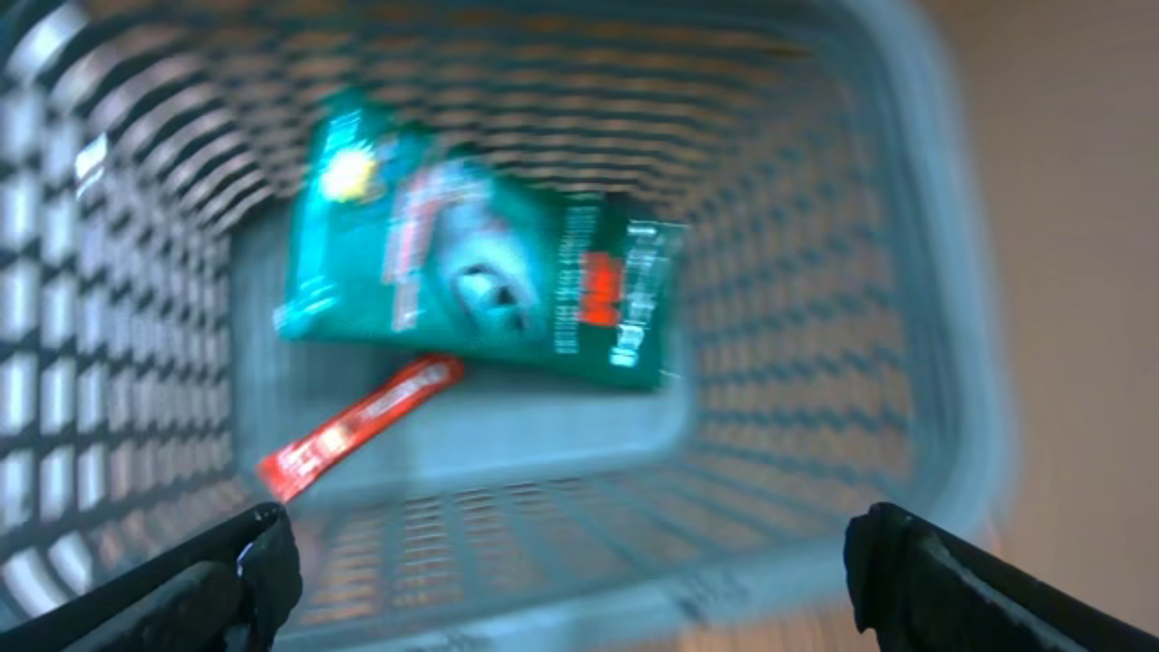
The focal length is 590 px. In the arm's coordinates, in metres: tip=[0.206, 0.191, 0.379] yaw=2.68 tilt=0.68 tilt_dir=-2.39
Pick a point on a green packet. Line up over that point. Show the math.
Green packet: pixel (457, 261)
Where the gripper would land: (444, 450)
Error right in the image ≈ -0.004 m
Error up in the image ≈ 0.121 m
Image right, in the arm's axes = (cos(yaw), sin(yaw)) = (cos(2.68), sin(2.68)) = (-0.895, 0.445)
Image up, in the arm's axes = (-sin(yaw), cos(yaw)) = (-0.445, -0.895)
Move = error right × image right + error up × image up = -0.004 × (-0.895, 0.445) + 0.121 × (-0.445, -0.895) = (-0.050, -0.110) m
Target = tip + move = (0.206, 0.191) + (-0.050, -0.110) = (0.156, 0.081) m
Distance to move = √((-0.050)² + (-0.110)²) = 0.121 m
Lined up before moving (within 0.02 m)? 0.121 ≥ 0.02, so no
